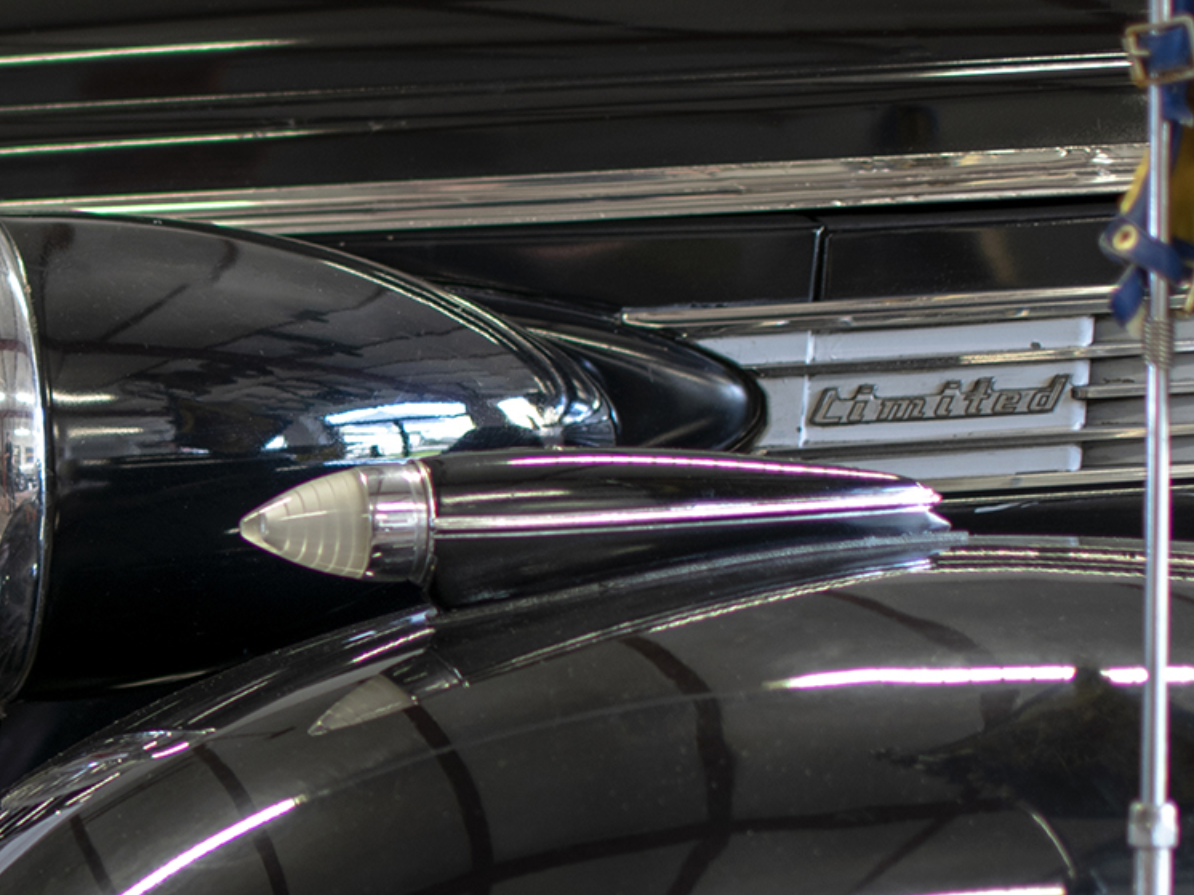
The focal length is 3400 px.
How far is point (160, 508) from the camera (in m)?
1.446
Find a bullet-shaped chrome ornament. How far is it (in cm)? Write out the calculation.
Pixel: (564, 514)
Opposite edges: (239, 533), (933, 497)
Size in pixels = sqrt((933 - 239)^2 + (533 - 497)^2) = 695 px
Real size: about 29.4 cm
Distance = focal length * real size / size in pixels = 3400 * 29.4 / 695 = 143.8 cm
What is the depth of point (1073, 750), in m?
1.299
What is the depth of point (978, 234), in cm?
169.4
